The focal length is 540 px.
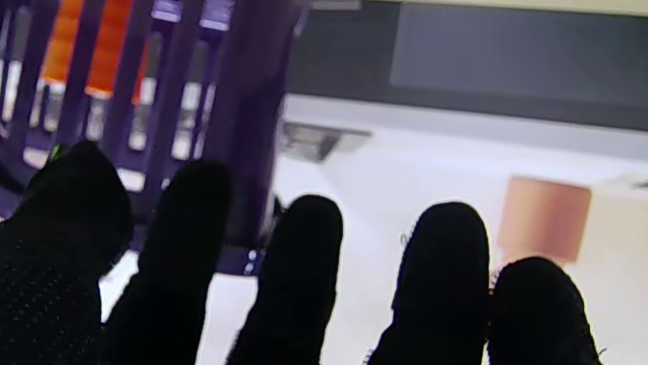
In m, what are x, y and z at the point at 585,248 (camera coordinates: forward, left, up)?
(0.566, -0.239, -0.063)

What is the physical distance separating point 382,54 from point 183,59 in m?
0.44

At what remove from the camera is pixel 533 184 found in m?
0.58

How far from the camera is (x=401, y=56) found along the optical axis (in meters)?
0.62

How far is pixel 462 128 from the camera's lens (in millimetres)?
604

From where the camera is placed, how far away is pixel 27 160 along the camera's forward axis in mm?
205

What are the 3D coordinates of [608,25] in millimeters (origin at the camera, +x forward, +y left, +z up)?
(544, -245, 139)

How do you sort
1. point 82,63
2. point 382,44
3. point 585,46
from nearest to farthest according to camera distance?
point 82,63 → point 585,46 → point 382,44

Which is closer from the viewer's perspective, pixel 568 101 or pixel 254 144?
pixel 254 144

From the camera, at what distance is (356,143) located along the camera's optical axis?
2.115 ft

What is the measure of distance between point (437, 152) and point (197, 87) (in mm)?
432

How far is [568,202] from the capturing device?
0.57 m

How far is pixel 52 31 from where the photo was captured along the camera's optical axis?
0.21 meters

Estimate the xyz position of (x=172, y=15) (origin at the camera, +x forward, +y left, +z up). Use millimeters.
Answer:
(216, 62, 69)

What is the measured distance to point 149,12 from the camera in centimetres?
21.1

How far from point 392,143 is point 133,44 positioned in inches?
17.64

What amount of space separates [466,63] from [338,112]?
14.2 centimetres

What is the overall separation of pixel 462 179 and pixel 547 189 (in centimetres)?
7.7

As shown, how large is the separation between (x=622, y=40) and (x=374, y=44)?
225 millimetres

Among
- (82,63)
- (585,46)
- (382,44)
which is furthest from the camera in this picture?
(382,44)

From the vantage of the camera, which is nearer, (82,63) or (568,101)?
(82,63)

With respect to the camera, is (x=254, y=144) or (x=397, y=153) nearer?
(x=254, y=144)

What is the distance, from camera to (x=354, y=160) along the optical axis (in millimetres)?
646
